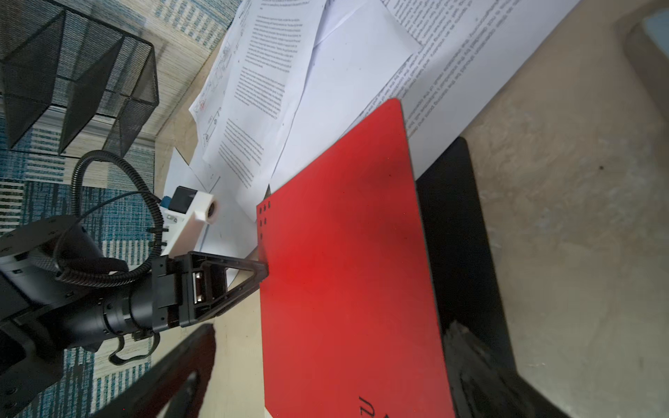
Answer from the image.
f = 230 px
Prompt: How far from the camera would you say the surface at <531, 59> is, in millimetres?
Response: It's roughly 148 mm from the lens.

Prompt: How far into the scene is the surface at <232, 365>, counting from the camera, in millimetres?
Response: Around 350 mm.

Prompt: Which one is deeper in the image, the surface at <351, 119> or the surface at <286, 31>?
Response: The surface at <286, 31>, I'd say.

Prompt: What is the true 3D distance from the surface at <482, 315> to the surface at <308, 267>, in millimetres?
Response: Somewhere around 145 mm.

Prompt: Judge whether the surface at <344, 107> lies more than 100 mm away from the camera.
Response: yes

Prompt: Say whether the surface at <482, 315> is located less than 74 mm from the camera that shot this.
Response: no

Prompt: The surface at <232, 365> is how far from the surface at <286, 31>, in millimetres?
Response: They're about 453 mm apart.

